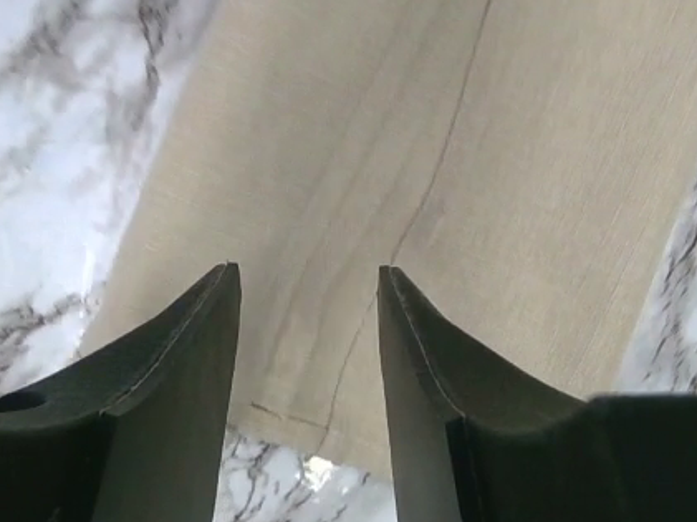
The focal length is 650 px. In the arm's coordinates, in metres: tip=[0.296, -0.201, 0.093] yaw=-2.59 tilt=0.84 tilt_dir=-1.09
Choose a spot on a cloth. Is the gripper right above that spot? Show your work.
Cloth: at (490, 2)
Going straight down, the gripper lands at: (300, 247)
Error right in the image ≈ 0.065 m
Error up in the image ≈ 0.083 m
Image right, in the arm's axes = (cos(yaw), sin(yaw)) = (cos(-2.59), sin(-2.59)) = (-0.852, -0.524)
Image up, in the arm's axes = (-sin(yaw), cos(yaw)) = (0.524, -0.852)
Move = error right * image right + error up * image up = 0.065 * (-0.852, -0.524) + 0.083 * (0.524, -0.852) = (-0.012, -0.105) m
Goal = tip + move = (0.296, -0.201) + (-0.012, -0.105) = (0.284, -0.306) m
Distance to move = sqrt((-0.012)^2 + (-0.105)^2) = 0.106 m
Lined up (within 0.02 m)? 0.106 >= 0.02, so no
